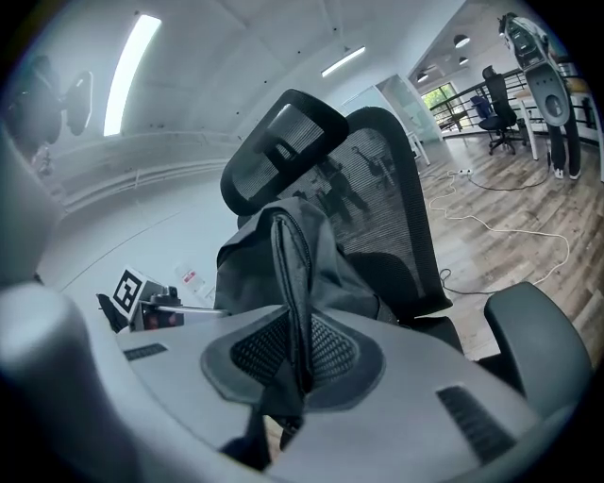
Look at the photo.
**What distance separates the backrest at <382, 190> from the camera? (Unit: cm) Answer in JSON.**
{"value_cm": 26.2}

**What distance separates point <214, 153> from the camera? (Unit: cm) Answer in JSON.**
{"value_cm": 290.6}

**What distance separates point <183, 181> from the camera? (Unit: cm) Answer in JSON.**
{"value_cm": 235.9}

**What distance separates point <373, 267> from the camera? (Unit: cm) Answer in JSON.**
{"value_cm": 32.5}

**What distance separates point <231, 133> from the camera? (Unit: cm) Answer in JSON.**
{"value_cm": 328.6}

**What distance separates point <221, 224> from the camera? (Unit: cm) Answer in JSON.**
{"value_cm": 274.1}

